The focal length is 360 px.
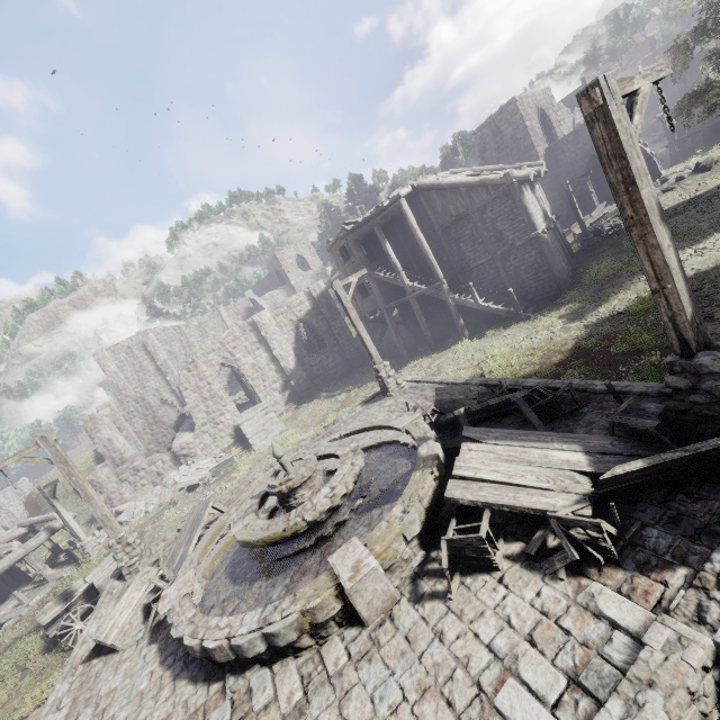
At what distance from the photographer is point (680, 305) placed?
4.50 meters

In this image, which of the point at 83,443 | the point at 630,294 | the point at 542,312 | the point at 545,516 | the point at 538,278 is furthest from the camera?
the point at 83,443

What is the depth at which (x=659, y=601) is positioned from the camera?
3.53 metres

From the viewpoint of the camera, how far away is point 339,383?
2791cm

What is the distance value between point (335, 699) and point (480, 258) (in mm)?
21177

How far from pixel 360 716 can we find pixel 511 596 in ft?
7.00

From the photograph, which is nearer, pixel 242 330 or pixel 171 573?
pixel 171 573

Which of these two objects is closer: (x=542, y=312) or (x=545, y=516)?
(x=545, y=516)

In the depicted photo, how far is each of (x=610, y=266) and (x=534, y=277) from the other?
3.54 m

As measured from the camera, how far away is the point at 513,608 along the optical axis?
418 cm

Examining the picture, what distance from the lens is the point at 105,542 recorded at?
68.2 feet

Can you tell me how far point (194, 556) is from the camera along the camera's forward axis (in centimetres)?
789

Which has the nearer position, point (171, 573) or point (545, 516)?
point (545, 516)

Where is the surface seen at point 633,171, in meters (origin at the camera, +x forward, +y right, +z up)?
(4.20, 3.19, 2.20)

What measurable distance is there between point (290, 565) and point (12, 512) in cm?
5360

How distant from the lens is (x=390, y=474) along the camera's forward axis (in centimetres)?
734

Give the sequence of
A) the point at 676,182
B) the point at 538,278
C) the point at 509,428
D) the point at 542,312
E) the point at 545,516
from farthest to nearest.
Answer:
the point at 676,182
the point at 538,278
the point at 542,312
the point at 509,428
the point at 545,516

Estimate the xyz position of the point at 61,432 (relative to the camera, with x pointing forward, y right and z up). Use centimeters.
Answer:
(7669, -6363, -1546)

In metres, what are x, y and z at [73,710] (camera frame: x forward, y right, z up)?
(6.45, -5.13, -6.28)

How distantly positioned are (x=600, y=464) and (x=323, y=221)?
8135cm

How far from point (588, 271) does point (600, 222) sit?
6595 millimetres

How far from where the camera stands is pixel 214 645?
508 cm

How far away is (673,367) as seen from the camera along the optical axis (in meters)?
4.85
